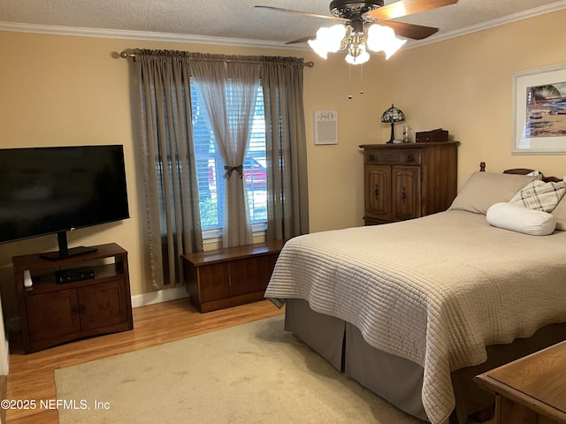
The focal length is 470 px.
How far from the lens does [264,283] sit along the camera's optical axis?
4.30 meters

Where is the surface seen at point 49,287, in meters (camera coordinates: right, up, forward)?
(-1.71, -0.55, 3.41)

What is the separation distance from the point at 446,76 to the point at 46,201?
3762 mm

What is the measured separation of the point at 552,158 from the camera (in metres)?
3.79

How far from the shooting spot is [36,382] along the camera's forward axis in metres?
2.93

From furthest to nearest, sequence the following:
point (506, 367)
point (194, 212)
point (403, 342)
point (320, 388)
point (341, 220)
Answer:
point (341, 220)
point (194, 212)
point (320, 388)
point (403, 342)
point (506, 367)

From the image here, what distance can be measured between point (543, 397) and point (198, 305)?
326cm

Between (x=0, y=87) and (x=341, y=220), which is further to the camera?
(x=341, y=220)

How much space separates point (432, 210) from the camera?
443 cm

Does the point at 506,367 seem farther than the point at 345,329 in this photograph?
No

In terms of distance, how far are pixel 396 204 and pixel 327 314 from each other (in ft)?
6.92

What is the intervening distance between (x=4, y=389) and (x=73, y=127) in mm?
2072

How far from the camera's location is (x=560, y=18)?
363 centimetres

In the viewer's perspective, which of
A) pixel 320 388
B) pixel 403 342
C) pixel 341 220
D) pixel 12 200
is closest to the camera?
pixel 403 342

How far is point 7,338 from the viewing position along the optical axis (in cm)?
345

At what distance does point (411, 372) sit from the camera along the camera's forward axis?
2.31 m

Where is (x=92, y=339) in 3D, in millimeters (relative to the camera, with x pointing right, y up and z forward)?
(-1461, -980, 3568)

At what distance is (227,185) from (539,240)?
2674 mm

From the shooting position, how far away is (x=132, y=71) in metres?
4.01

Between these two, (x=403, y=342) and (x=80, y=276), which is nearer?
(x=403, y=342)

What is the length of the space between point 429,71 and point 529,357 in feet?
13.0

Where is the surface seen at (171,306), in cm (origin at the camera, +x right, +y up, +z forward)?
(-102, -87, 424)

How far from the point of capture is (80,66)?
3.86m
